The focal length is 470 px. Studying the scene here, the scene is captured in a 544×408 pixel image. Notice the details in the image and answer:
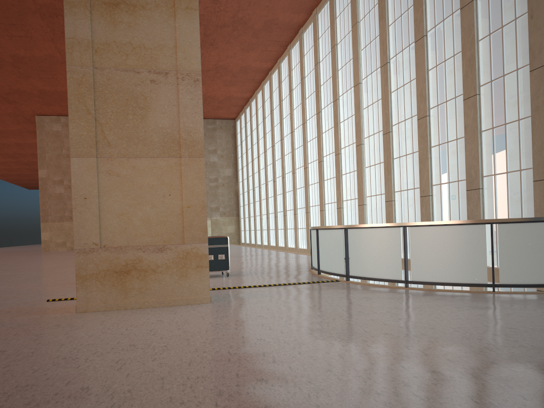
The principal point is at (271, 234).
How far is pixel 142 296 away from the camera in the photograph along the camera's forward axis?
11.0 meters

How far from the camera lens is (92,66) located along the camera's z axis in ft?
35.3

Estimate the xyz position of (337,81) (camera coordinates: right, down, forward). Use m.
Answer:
(4.19, -9.90, 30.27)

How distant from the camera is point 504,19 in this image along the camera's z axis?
1617 centimetres

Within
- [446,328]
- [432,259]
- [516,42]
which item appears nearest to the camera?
[446,328]

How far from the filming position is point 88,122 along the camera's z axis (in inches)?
421

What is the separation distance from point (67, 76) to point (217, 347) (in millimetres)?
7389

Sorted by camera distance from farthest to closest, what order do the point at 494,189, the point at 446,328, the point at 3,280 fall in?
the point at 3,280 > the point at 494,189 > the point at 446,328

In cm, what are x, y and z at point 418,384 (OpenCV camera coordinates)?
(158, 161, 505)

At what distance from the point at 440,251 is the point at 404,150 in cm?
1204

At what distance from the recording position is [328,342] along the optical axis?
7.05 metres

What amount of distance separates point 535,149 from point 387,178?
9688mm

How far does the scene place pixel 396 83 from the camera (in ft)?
76.7

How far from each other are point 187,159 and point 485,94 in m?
12.0

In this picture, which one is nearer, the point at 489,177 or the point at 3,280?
the point at 489,177

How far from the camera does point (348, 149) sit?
2924 centimetres

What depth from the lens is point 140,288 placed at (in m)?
11.0

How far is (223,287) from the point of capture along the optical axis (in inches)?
554

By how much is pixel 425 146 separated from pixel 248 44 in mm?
24008

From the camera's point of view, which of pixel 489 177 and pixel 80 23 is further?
pixel 489 177

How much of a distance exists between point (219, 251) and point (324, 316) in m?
9.10

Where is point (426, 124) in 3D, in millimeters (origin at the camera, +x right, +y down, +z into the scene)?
(6802, -4859, 20721)
